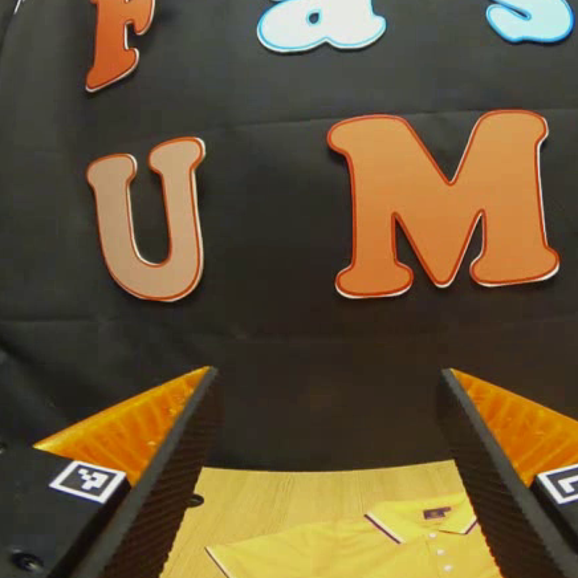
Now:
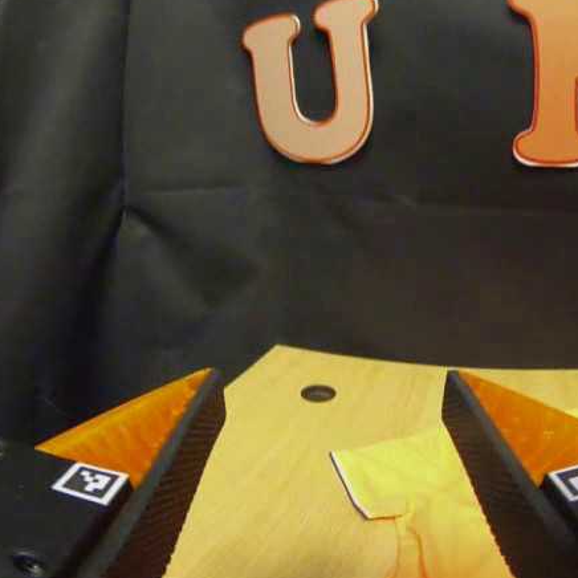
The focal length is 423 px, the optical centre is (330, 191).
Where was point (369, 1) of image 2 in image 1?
[197, 147]
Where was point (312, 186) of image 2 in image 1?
[155, 320]
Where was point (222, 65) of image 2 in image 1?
[68, 198]
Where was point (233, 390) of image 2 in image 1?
hidden
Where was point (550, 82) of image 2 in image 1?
[368, 220]
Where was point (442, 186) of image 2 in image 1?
[271, 320]
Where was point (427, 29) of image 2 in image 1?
[252, 171]
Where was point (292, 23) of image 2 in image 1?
[129, 163]
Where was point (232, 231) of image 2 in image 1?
[83, 361]
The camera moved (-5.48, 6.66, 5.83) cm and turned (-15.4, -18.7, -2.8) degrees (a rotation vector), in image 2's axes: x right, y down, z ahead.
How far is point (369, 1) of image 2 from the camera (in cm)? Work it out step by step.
In image 1: (197, 147)
Lens distortion: too large to triangulate
Estimated depth ≈ 68.0 cm
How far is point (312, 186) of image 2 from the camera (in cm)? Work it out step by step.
In image 1: (155, 320)
Lens distortion: too large to triangulate
Estimated depth ≈ 76.6 cm
